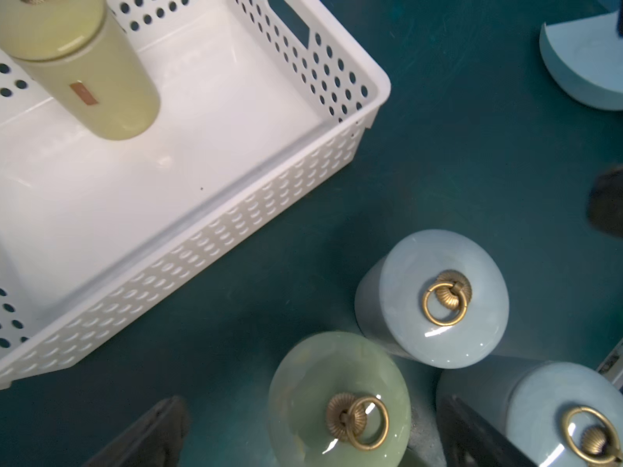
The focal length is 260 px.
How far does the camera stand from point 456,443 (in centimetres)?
7.7

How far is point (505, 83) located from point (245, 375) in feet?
1.31

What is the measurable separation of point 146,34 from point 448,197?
13.71 inches

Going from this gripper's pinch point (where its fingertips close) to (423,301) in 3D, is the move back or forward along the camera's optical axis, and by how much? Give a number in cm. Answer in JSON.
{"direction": "forward", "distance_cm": 5.2}

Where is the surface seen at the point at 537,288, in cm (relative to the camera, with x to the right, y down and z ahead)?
(21.6, 5.0, 24.6)

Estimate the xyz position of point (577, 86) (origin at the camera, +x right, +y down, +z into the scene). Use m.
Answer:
(0.291, -0.150, 0.298)

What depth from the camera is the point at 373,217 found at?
0.843ft

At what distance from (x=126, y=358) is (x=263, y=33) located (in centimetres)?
31.7

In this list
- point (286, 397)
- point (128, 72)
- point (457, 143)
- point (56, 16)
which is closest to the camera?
point (286, 397)

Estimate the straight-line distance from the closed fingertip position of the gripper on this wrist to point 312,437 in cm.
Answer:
5.2

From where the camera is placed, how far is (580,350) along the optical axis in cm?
23.1

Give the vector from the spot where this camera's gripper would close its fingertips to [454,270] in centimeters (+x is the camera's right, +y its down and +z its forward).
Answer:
(8.2, -3.7, 5.9)

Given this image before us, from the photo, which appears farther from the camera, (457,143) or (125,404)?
(457,143)

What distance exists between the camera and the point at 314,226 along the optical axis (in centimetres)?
25.1

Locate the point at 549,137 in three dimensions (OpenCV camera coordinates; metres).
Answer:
(0.260, -0.098, 0.293)

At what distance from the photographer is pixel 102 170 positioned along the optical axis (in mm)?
253

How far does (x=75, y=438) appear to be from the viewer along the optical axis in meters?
0.19

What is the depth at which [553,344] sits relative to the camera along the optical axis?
231mm

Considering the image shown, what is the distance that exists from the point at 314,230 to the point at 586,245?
0.27 m

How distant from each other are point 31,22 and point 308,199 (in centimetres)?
21.9

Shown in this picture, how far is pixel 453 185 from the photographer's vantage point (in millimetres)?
271

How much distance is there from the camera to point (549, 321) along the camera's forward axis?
23.7 centimetres

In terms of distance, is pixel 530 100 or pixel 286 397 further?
pixel 530 100

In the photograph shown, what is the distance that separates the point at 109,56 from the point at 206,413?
0.885 ft

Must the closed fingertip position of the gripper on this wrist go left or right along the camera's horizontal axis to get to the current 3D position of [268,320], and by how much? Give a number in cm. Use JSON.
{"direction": "left", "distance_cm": 3.8}

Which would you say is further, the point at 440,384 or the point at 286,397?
the point at 440,384

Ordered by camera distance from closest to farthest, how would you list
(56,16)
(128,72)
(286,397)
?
(286,397), (56,16), (128,72)
